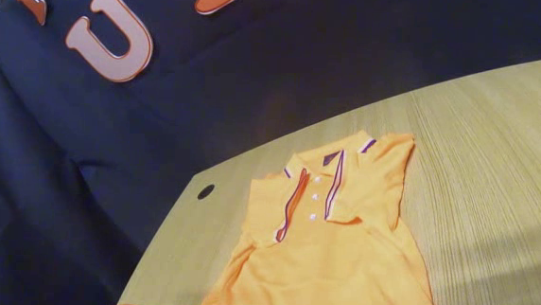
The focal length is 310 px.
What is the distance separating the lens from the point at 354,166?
1.428 ft

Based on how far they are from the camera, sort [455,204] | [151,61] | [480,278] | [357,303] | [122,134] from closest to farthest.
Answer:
[480,278] < [357,303] < [455,204] < [151,61] < [122,134]

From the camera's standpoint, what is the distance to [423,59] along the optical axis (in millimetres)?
554

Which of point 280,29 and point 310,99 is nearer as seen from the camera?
point 280,29

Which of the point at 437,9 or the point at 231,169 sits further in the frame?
the point at 231,169

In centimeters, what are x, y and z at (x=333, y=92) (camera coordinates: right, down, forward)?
(13.4, -15.6, 66.3)

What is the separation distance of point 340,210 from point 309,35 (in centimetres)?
42.0

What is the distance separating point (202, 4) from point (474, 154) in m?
0.598

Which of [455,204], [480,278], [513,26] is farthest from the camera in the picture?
[513,26]

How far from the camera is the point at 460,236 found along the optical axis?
0.245 m

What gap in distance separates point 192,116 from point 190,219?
1.023 feet

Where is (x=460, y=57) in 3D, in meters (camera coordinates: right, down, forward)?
(0.374, -0.249, 0.522)

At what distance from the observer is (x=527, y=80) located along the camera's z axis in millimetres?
410

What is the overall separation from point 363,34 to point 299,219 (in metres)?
0.429

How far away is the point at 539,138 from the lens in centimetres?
28.2

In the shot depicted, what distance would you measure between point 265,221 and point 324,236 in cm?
11.5

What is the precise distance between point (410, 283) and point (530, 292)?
0.114 meters

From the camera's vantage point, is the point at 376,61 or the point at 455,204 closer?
the point at 455,204

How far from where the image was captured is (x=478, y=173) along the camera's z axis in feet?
0.989

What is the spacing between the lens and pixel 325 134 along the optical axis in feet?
2.049

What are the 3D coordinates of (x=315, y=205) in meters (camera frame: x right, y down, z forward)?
(0.062, 0.082, 0.414)

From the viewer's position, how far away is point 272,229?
1.351 ft

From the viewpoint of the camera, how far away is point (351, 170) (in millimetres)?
428
